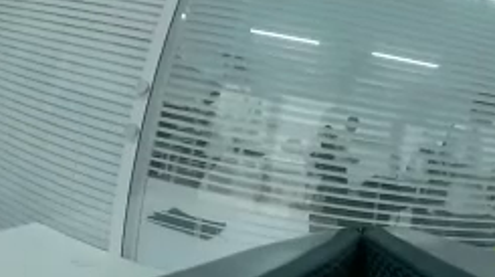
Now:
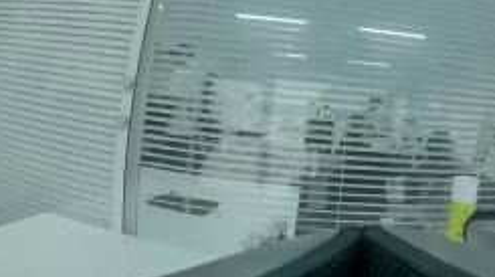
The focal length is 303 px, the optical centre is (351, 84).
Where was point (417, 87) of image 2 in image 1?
[456, 119]
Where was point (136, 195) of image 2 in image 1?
[140, 207]
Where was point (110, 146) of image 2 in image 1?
[116, 156]
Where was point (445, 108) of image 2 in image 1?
[484, 142]
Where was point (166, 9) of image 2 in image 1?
[191, 14]
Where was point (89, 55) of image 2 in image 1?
[101, 57]
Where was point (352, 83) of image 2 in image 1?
[389, 111]
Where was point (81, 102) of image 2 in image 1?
[87, 107]
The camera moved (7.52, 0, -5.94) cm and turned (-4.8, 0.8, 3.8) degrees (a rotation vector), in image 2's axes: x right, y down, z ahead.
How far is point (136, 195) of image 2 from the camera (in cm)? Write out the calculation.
Same point in image 1: (140, 207)
Lens distortion: too large to triangulate
Depth by eye ≈ 63.5 cm
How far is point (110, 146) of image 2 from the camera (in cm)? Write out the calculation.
Same point in image 1: (116, 156)
Lens distortion: too large to triangulate
Depth by eye ≈ 63.4 cm
